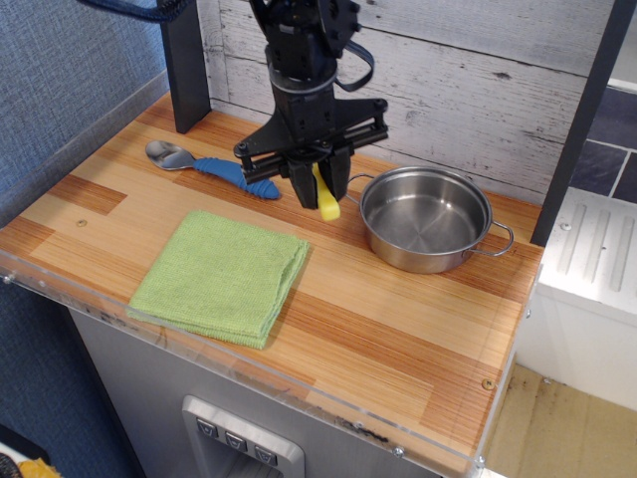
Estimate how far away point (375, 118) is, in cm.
39.4
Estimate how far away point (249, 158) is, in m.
0.380
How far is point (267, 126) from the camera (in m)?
0.384
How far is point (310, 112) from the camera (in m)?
0.357
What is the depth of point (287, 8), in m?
0.322
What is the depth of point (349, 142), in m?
0.390
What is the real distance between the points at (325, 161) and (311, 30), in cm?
12.1
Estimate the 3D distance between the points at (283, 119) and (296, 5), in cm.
8.1
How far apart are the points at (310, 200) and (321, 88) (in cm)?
9.8
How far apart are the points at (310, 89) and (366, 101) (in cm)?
6.7
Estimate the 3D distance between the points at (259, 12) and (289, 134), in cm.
8.1
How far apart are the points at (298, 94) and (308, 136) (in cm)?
4.0
